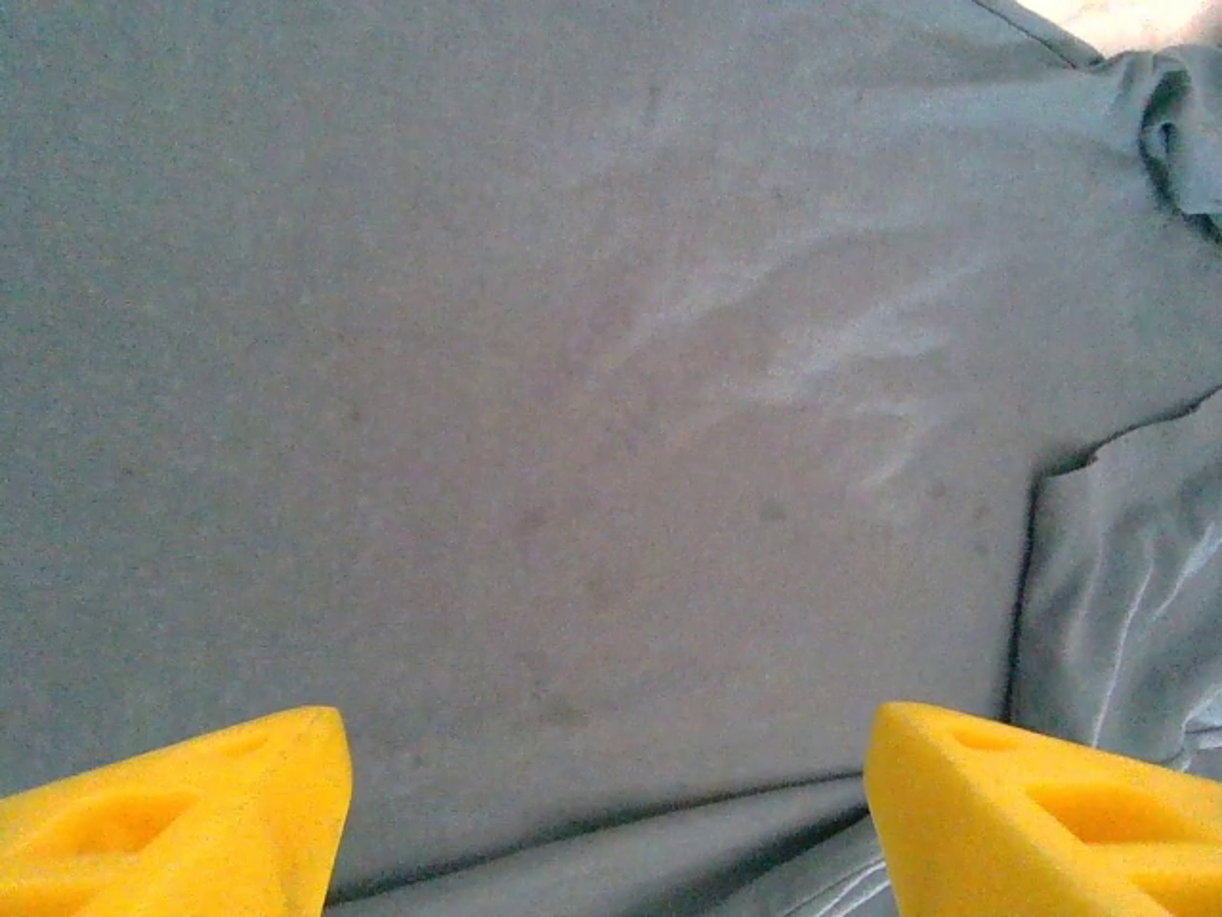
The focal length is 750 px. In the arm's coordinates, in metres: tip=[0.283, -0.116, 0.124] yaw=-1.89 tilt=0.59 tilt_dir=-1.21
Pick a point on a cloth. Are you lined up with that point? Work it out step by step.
Cloth: pixel (548, 386)
Spot straight below the gripper: (408, 568)
Error right in the picture ≈ 0.038 m
Error up in the picture ≈ 0.044 m
Picture right, in the arm's axes = (cos(yaw), sin(yaw)) = (cos(-1.89), sin(-1.89)) = (-0.314, -0.949)
Picture up, in the arm's axes = (-sin(yaw), cos(yaw)) = (0.949, -0.314)
Move = error right · picture right + error up · picture up = 0.038 · (-0.314, -0.949) + 0.044 · (0.949, -0.314) = (0.030, -0.050) m
Target = tip + move = (0.283, -0.116) + (0.030, -0.050) = (0.313, -0.166) m
Length of the move = √(0.030² + (-0.050)²) = 0.058 m
Lined up (within 0.02 m)? 0.058 ≥ 0.02, so no
